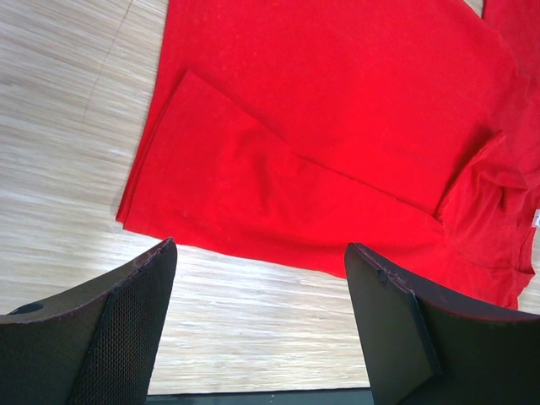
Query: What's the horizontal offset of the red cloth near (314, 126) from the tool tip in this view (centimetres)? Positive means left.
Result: -4.9
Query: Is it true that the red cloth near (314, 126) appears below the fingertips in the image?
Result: no
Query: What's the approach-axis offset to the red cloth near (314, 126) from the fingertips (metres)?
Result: 0.194
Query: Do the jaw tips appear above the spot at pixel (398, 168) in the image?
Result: no
